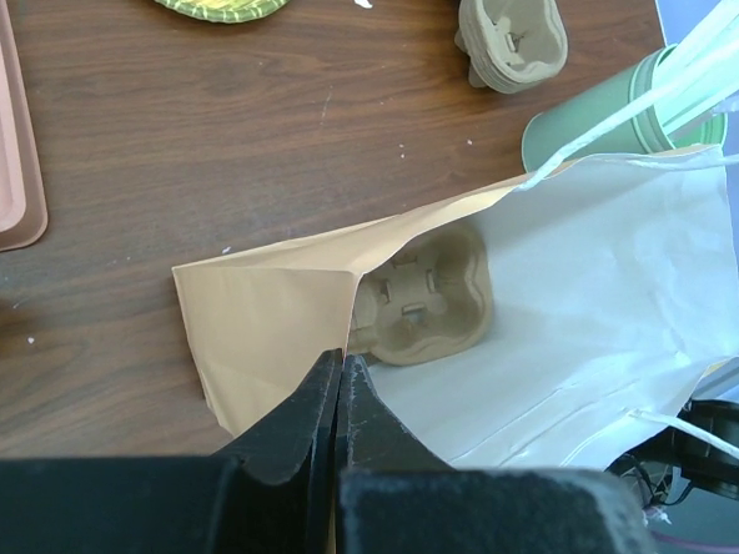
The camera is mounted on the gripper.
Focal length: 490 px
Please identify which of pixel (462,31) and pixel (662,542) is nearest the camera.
pixel (462,31)
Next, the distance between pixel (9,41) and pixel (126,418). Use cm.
28
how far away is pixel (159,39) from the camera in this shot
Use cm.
39
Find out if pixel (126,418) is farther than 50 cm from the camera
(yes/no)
no
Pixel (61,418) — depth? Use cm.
34
